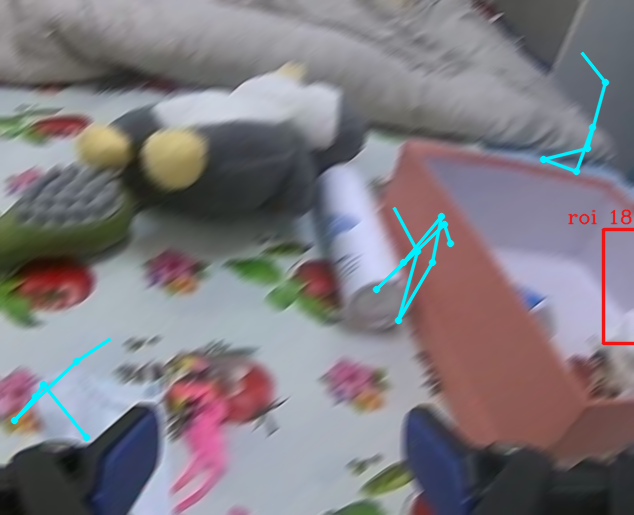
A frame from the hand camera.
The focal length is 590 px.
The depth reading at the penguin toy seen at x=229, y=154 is 48.3 centimeters.
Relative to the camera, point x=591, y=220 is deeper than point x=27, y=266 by 24.5 centimeters.
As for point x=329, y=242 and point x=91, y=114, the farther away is point x=91, y=114.
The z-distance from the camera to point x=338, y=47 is 82.8 centimeters.
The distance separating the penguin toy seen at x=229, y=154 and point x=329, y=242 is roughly 13.7 centimeters.
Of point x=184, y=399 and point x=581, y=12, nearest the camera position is point x=184, y=399.
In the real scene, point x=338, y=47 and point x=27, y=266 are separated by 55.9 centimeters, point to point.
